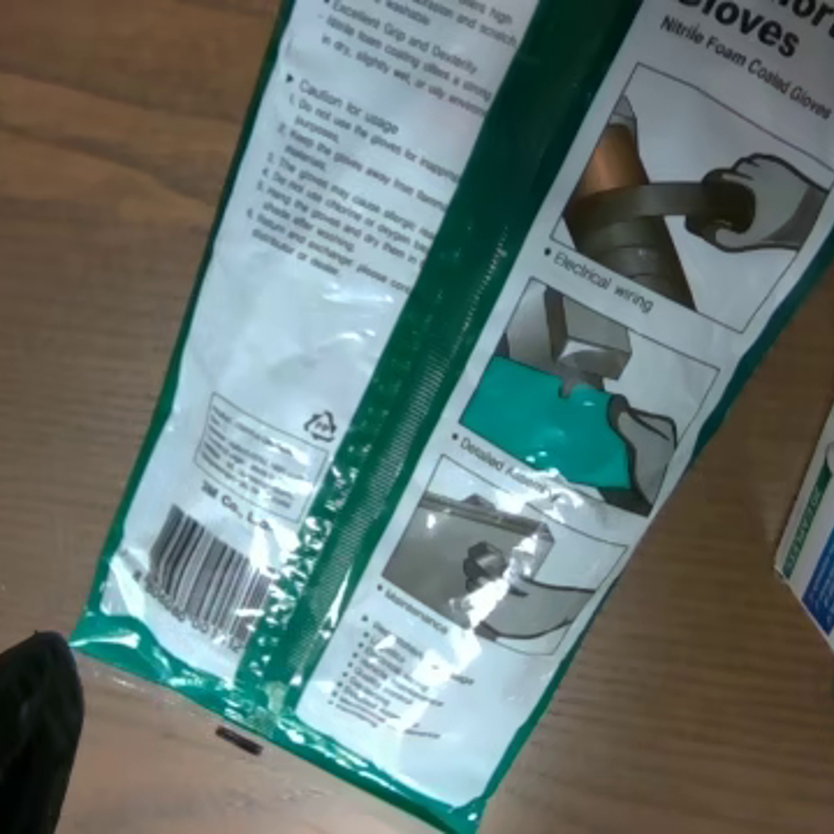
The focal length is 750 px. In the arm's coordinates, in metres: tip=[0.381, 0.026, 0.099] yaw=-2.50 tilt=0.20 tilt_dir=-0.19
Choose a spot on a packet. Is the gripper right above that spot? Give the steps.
Packet: pixel (459, 369)
Where the gripper would land: (492, 458)
Offset right in the image ≈ -0.009 m
Offset up in the image ≈ 0.021 m
Image right, in the arm's axes = (cos(yaw), sin(yaw)) = (cos(-2.50), sin(-2.50)) = (-0.801, -0.598)
Image up, in the arm's axes = (-sin(yaw), cos(yaw)) = (0.598, -0.801)
Move = offset right × image right + offset up × image up = -0.009 × (-0.801, -0.598) + 0.021 × (0.598, -0.801) = (0.020, -0.011) m
New position = tip + move = (0.381, 0.026) + (0.020, -0.011) = (0.401, 0.015) m
Distance to move = √(0.020² + (-0.011)²) = 0.023 m
Lined up (within 0.02 m)? 0.023 ≥ 0.02, so no
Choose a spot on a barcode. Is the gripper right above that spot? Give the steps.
Barcode: pixel (207, 582)
Where the gripper would land: (492, 458)
Offset right in the image ≈ -0.080 m
Offset up in the image ≈ -0.044 m
Image right, in the arm's axes = (cos(yaw), sin(yaw)) = (cos(-2.50), sin(-2.50)) = (-0.801, -0.598)
Image up, in the arm's axes = (-sin(yaw), cos(yaw)) = (0.598, -0.801)
Move = offset right × image right + offset up × image up = -0.080 × (-0.801, -0.598) + (-0.044) × (0.598, -0.801) = (0.038, 0.083) m
New position = tip + move = (0.381, 0.026) + (0.038, 0.083) = (0.419, 0.109) m
Distance to move = √(0.038² + 0.083²) = 0.091 m
Lined up (within 0.02 m)? 0.091 ≥ 0.02, so no
